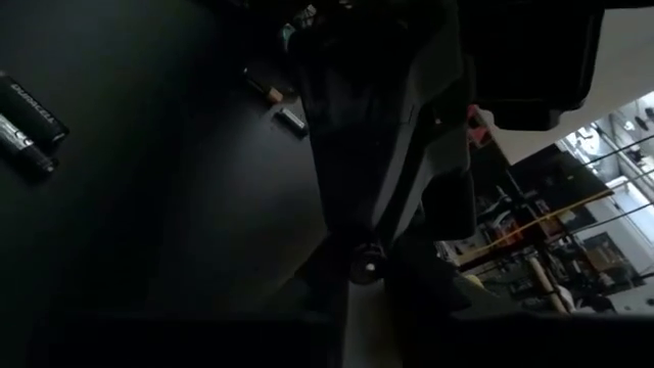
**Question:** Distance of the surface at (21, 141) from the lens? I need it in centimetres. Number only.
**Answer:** 15

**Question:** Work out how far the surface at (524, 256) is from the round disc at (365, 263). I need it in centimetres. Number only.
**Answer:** 344

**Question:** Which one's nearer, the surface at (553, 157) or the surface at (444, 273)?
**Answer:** surface at (444, 273)

